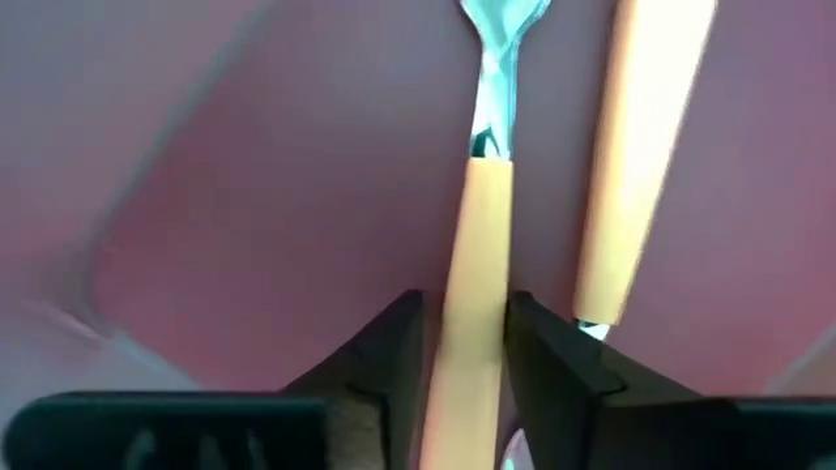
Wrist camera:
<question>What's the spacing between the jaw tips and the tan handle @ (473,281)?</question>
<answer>11 mm</answer>
